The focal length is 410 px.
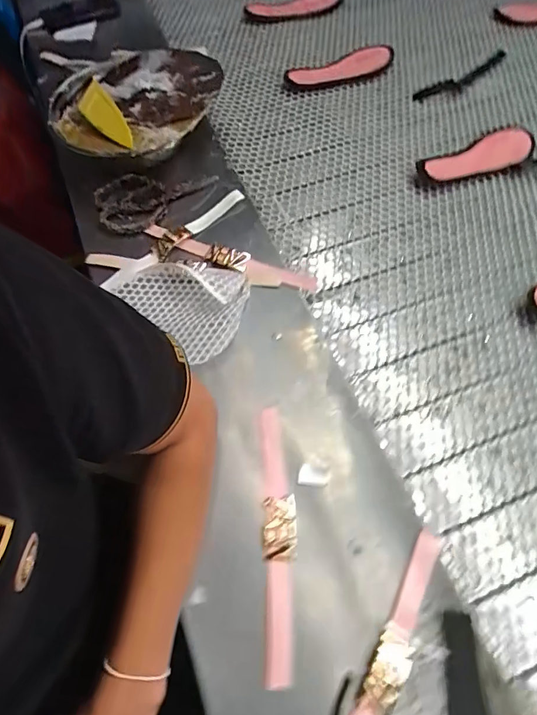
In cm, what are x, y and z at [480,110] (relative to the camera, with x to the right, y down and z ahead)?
(40.1, -46.7, 78.4)

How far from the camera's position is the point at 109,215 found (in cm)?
58.5

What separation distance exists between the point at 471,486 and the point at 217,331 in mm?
337

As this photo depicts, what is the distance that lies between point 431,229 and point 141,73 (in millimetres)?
483

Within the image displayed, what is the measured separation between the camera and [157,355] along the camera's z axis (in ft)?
0.930

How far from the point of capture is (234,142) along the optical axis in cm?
70.0

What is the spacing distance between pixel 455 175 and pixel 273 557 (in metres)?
0.615

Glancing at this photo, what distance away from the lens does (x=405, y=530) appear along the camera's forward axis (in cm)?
40.9

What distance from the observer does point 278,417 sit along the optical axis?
46.8 cm

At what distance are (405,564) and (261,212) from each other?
19.64 inches

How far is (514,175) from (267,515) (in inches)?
25.88

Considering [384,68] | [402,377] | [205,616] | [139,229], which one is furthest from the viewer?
[384,68]

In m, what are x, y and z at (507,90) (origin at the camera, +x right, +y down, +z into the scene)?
(0.477, -0.534, 0.829)

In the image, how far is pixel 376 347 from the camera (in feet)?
1.769

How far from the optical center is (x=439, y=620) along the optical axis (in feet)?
1.240

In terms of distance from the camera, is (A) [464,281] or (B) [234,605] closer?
(B) [234,605]

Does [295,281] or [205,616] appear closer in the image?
[205,616]

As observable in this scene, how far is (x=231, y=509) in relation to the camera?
0.426m

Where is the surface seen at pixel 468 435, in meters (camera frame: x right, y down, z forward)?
(0.234, 0.092, 0.486)

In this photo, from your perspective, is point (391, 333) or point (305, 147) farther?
point (305, 147)

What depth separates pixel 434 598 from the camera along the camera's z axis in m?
0.387

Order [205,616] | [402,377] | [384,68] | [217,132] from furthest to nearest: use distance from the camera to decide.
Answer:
[384,68] → [217,132] → [402,377] → [205,616]

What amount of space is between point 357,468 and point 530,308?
341 mm
